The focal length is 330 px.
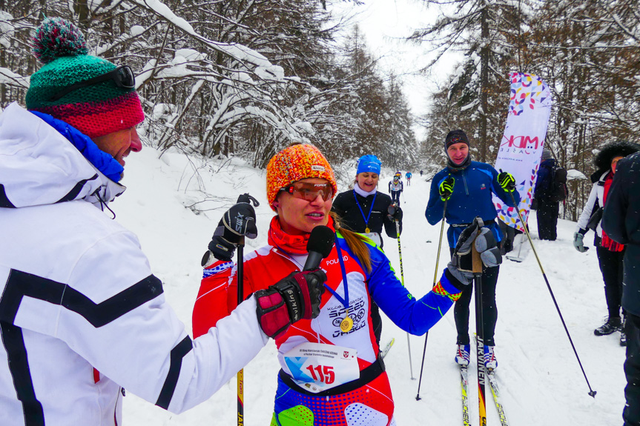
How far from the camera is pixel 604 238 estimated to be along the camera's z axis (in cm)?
394

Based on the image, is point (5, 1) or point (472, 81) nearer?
point (5, 1)

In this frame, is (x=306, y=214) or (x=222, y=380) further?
(x=306, y=214)

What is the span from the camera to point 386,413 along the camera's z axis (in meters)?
1.50

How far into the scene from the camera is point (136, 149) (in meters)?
1.36

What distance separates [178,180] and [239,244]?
606 centimetres

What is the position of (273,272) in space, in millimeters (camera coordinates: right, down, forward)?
(-234, 297, 1636)

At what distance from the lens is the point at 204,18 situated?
7.84 metres

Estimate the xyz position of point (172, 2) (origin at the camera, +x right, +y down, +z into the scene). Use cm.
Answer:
(-300, -429, 665)

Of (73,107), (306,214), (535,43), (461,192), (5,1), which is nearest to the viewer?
(73,107)

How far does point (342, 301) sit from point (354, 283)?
11 cm

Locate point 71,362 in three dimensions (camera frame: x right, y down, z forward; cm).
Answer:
(-66, 40, 86)

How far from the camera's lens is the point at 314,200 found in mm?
1641

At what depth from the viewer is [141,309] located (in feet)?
2.67

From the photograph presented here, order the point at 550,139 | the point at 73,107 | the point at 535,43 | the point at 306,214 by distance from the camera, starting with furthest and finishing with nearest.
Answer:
the point at 550,139, the point at 535,43, the point at 306,214, the point at 73,107

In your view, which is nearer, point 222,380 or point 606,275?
point 222,380

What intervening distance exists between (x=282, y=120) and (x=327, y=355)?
681cm

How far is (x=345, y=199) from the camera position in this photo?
4.36 metres

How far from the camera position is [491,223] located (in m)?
3.38

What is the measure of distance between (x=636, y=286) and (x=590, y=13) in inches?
292

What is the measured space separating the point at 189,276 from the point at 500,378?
13.7 ft

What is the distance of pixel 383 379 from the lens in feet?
5.13

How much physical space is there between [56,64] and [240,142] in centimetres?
1587
